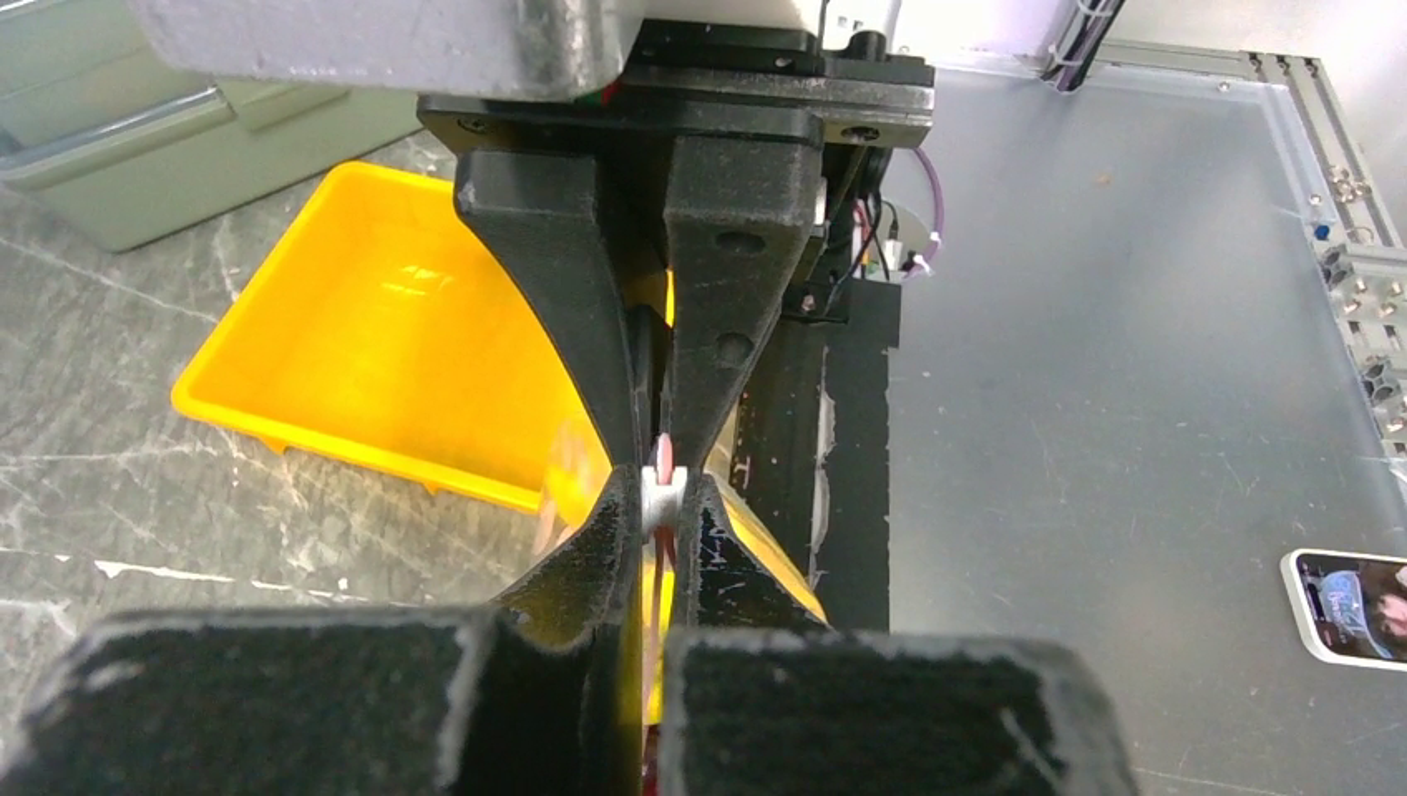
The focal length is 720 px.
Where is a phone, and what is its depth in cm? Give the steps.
Pixel: (1346, 587)
Endpoints: (1343, 553), (1343, 664)
Size in pixels = 664 - 553 = 111 px
Physical size ≈ 7.8 cm
Distance from the camera = focal length * physical size / size in pixels = 720 * 7.8 / 111 = 50.6 cm
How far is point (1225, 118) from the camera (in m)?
0.739
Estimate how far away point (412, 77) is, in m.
0.069
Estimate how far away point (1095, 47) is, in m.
0.711
